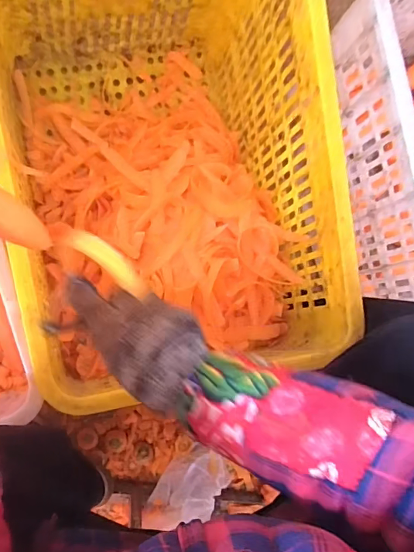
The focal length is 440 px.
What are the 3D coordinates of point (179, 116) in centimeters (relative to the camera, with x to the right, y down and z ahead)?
(-5.1, -23.6, 76.8)

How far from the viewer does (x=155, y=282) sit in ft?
1.843

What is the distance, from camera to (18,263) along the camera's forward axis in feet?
1.406

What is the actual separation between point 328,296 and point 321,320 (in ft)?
0.108

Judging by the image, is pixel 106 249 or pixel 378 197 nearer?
pixel 106 249

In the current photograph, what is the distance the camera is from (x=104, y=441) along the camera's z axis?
69.3 centimetres

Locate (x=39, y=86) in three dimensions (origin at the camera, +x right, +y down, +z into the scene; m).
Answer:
(-0.270, -0.287, 0.749)

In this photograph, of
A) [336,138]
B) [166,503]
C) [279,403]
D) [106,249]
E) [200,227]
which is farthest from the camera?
[166,503]

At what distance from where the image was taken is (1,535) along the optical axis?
234 mm

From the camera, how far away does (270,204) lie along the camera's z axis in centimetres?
67.1

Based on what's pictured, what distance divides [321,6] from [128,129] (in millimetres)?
316

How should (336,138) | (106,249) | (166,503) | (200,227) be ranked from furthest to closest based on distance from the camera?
(166,503) → (200,227) → (336,138) → (106,249)

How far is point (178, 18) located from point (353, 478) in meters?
0.702

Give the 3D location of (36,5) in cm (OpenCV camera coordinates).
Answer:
(-23.2, -34.3, 65.1)

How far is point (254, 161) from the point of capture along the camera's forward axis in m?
0.713

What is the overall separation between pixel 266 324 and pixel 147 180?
25.4 centimetres

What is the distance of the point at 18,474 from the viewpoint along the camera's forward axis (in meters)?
0.497

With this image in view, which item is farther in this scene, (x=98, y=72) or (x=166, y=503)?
(x=98, y=72)

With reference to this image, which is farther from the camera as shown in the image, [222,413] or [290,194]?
[290,194]

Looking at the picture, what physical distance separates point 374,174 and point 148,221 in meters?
0.313

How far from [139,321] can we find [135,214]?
10.97 inches

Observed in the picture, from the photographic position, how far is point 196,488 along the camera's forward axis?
2.152ft

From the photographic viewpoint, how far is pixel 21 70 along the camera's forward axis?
2.419 ft
